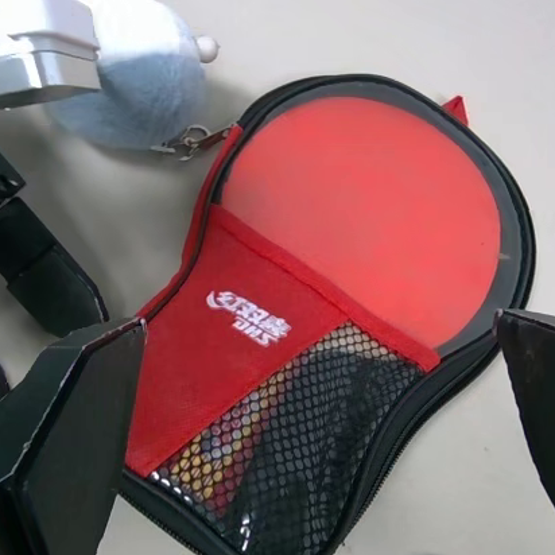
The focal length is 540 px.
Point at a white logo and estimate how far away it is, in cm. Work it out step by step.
Position in the image: (255, 321)
Opposite edges: (208, 297), (283, 338)
Span in the image = sqrt((283 - 208)**2 + (338 - 297)**2) = 85 px
Actual span ~ 3.9 cm
Depth = focal length * actual span / span in the image = 540 * 3.9 / 85 = 24.8 cm
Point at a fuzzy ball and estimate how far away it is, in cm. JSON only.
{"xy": [150, 99], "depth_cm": 24.2}
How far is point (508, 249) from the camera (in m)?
0.305
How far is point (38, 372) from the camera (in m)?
0.073
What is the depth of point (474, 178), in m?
0.322
